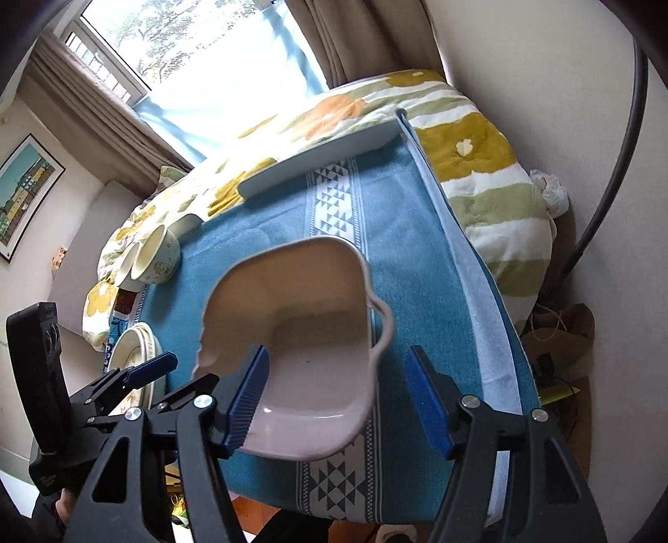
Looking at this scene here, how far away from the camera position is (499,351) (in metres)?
0.130

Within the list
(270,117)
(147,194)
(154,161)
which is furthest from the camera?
(147,194)

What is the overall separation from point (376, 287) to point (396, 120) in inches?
8.41

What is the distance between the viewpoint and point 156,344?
0.902 feet

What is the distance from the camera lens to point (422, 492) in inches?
4.84

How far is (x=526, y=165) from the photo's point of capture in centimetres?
54.3

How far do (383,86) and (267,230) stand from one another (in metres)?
0.823

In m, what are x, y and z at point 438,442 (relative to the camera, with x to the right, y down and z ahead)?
(0.034, 0.051, 0.068)

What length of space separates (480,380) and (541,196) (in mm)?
415

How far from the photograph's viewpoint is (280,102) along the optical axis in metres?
1.158

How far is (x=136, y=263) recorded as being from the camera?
1.243 feet

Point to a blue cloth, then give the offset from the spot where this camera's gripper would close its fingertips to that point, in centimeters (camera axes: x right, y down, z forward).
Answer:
(413,272), offset (6.4, -4.7, 7.6)

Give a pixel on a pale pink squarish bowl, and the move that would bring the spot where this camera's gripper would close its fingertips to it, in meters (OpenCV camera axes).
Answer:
[309,347], offset (-0.022, 0.015, 0.078)

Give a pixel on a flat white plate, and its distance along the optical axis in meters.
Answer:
(322, 161), 0.319 meters

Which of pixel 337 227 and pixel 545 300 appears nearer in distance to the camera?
pixel 337 227

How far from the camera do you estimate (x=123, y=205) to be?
4.139 ft

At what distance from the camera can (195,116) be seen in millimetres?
1153

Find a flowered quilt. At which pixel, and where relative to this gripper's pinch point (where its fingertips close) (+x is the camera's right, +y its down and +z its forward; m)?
[480, 167], offset (0.292, -0.274, 0.288)

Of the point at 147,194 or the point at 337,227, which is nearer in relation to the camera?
the point at 337,227

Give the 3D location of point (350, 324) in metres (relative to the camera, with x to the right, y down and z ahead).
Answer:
(0.012, 0.031, 0.201)

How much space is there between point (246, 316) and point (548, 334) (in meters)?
0.613
